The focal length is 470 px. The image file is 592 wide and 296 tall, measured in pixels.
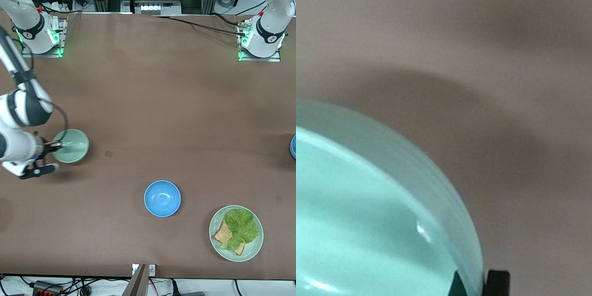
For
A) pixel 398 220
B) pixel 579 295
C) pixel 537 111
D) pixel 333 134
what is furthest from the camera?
pixel 579 295

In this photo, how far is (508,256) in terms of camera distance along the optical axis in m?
0.268

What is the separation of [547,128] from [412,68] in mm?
74

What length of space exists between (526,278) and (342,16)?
17.4 cm

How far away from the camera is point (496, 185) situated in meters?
0.251

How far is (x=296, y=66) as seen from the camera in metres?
0.251

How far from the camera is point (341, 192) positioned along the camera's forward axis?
0.201m

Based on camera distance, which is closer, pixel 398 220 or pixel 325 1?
pixel 398 220

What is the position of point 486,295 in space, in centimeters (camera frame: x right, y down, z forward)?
(1.3, 4.4, 14.1)

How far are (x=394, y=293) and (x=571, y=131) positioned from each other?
0.366ft

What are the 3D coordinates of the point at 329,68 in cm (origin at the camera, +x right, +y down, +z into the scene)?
(-5.7, -4.1, 24.7)

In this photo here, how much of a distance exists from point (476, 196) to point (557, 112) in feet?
0.215

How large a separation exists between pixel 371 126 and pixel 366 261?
76mm

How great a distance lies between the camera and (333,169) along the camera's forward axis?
19.8cm

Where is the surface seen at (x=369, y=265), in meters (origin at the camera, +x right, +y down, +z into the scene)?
(-0.031, 0.050, 0.207)

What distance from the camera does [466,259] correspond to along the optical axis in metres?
0.141

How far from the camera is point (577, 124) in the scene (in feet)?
0.740

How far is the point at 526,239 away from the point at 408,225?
0.294 ft

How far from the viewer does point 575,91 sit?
219 mm

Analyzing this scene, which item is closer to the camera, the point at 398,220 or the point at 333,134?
the point at 333,134

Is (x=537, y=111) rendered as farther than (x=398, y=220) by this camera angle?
Yes

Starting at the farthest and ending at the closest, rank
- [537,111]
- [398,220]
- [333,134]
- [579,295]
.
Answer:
[579,295]
[537,111]
[398,220]
[333,134]

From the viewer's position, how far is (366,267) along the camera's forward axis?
0.208 meters
